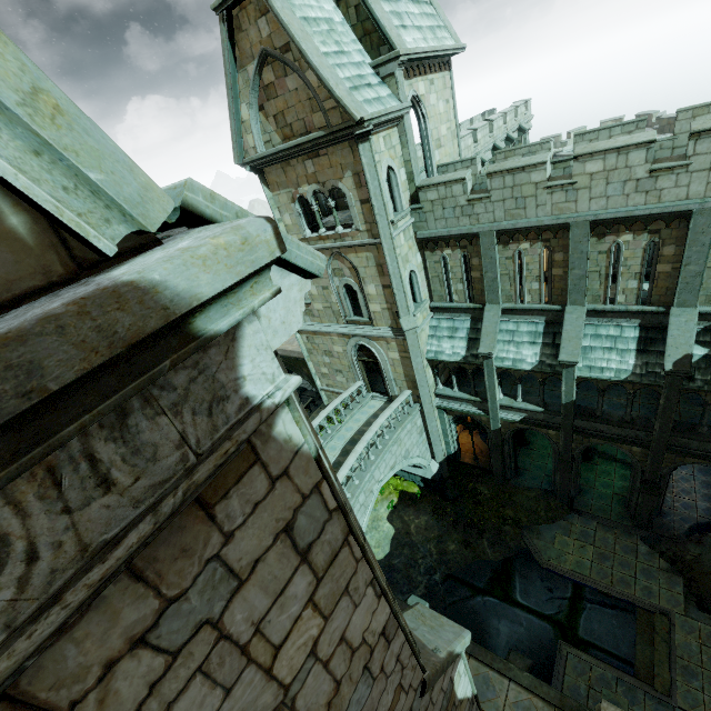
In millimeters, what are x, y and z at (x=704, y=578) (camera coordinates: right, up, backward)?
(14512, -9252, -14766)

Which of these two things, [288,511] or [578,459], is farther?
[578,459]

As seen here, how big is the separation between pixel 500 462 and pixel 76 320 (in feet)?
70.1

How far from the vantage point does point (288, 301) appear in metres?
2.00

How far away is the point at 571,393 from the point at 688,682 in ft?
35.0

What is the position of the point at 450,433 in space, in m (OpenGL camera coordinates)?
(5.65, -4.66, -21.16)

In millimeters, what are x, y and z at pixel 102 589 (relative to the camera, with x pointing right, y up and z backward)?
(-939, -869, -1320)

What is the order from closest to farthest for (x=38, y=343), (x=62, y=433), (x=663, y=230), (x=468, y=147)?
(x=38, y=343), (x=62, y=433), (x=663, y=230), (x=468, y=147)

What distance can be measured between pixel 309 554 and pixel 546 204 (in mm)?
14286

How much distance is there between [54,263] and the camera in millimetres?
1104

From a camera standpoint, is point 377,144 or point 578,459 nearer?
point 377,144

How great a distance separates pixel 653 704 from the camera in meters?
12.5

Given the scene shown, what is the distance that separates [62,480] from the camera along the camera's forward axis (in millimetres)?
1000

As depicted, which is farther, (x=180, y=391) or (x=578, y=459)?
(x=578, y=459)

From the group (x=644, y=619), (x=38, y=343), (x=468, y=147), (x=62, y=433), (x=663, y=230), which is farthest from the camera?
(x=468, y=147)

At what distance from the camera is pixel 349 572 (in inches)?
106

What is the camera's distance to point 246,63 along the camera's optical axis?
12.9 meters

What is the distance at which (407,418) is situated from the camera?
18.0m

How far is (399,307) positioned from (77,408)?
15.3 meters

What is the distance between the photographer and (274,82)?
42.8 ft

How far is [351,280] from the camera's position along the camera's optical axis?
660 inches

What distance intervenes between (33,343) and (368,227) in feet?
48.4

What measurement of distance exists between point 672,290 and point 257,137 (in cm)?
1659
